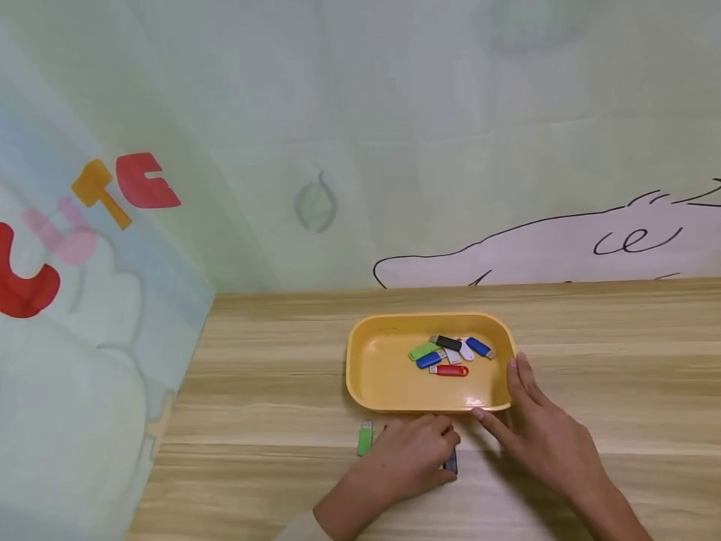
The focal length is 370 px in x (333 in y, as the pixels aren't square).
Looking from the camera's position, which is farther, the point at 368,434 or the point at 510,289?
the point at 510,289

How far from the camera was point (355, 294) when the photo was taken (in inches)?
27.72

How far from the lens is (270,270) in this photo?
662mm

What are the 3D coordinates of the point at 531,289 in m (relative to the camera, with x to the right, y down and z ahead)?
(0.306, 0.037, 0.667)

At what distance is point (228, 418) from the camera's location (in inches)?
22.12

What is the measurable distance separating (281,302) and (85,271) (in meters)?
0.329

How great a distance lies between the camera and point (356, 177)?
1.626ft

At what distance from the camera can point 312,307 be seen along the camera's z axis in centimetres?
68.9

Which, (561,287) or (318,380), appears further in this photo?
(561,287)

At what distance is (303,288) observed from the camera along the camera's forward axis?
2.319 ft

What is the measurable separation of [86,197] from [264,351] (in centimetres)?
36.5

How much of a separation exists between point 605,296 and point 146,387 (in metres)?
0.750

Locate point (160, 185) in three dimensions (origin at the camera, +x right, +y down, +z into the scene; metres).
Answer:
(-0.280, -0.132, 0.507)

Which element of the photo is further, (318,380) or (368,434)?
(318,380)

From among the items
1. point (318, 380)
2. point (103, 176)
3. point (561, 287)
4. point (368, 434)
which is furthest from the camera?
point (561, 287)

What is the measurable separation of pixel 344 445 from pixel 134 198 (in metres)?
0.491

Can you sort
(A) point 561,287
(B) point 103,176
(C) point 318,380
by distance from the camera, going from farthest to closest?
(A) point 561,287, (C) point 318,380, (B) point 103,176

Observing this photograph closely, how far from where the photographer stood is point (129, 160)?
47.3 centimetres

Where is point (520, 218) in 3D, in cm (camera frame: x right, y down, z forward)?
(23.6, -8.4, 54.9)

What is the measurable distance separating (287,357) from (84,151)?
0.430 metres

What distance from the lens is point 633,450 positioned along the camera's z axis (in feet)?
1.574

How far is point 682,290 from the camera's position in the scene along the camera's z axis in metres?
0.630

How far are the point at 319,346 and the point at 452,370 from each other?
224mm
